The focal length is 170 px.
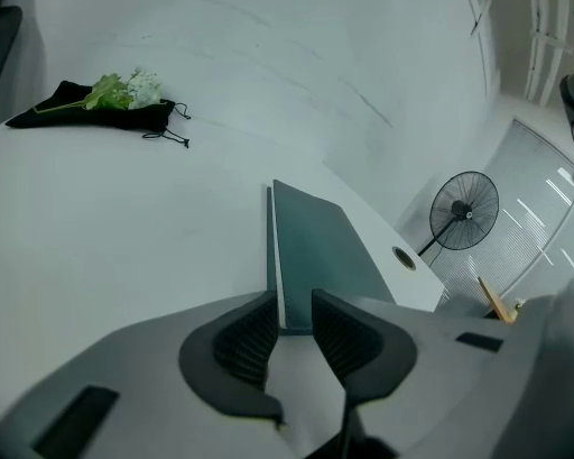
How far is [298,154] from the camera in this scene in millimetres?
564

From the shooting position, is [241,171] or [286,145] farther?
[286,145]

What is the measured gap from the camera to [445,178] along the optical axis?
1.43 m

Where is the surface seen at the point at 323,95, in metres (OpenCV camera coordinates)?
(0.121, -0.443, 0.460)

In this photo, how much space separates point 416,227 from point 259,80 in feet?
7.34

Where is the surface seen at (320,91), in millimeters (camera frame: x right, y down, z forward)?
(107, -449, 446)

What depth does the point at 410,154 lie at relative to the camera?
86.7 cm

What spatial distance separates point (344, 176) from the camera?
79.5cm

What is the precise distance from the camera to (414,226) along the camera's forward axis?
1.81 meters

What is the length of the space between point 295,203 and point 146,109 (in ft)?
1.03

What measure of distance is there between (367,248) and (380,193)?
3.179ft

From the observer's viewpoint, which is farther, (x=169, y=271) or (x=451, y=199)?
(x=451, y=199)

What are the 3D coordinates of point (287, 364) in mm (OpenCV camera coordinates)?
(0, 93, 103)

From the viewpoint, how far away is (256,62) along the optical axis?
0.33 metres

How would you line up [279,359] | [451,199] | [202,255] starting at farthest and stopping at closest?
[451,199]
[202,255]
[279,359]

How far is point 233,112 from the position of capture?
41.6 centimetres

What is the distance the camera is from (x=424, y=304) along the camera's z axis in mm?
223

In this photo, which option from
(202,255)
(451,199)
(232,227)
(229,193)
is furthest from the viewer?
(451,199)

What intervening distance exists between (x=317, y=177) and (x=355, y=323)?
1.408 ft

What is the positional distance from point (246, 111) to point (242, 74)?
10.7 centimetres

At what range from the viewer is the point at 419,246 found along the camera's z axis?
178.0cm

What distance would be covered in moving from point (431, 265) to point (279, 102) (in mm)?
2302

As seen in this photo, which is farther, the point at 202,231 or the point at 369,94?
the point at 369,94
